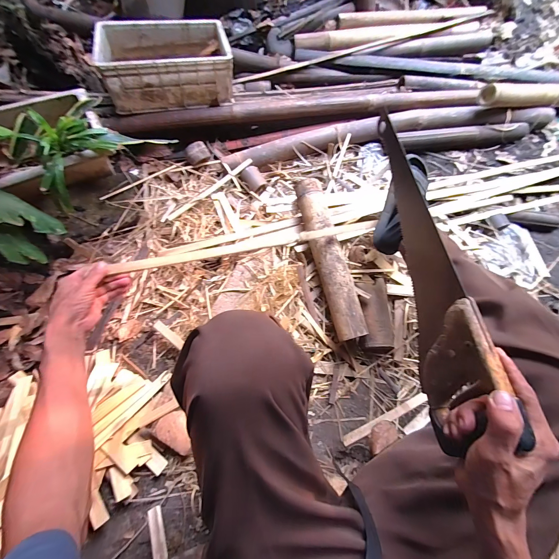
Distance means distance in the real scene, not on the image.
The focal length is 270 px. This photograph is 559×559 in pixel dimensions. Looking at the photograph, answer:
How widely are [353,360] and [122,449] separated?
0.567 m

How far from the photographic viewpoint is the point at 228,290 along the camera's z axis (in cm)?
74.7

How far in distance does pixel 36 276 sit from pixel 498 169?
5.237ft

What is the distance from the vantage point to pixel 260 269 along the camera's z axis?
2.483 ft

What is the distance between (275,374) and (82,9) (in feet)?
5.391

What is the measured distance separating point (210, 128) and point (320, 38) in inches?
23.90

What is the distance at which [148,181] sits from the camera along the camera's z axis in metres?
0.939

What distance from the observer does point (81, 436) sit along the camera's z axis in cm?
34.9

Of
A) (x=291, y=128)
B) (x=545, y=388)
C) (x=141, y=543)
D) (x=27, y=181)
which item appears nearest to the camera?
(x=545, y=388)

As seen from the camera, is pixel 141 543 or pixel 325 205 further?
pixel 325 205

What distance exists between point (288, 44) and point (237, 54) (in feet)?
0.851

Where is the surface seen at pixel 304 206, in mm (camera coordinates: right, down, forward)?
(69, -197, 741)

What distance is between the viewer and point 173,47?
985 mm

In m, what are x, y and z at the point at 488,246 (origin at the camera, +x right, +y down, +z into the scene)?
(0.647, -0.104, 0.850)

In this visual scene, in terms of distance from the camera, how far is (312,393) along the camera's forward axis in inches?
27.50

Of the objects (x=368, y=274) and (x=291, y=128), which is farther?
(x=291, y=128)

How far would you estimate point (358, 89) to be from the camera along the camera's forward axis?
42.90 inches

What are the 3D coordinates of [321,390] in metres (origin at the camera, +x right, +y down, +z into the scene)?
(0.107, 0.283, 0.697)

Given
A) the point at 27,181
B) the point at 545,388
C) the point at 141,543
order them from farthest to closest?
1. the point at 27,181
2. the point at 141,543
3. the point at 545,388

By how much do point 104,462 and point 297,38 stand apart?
4.981 feet

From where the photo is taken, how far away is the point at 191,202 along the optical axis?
0.897 metres

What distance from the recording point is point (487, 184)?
0.962 meters
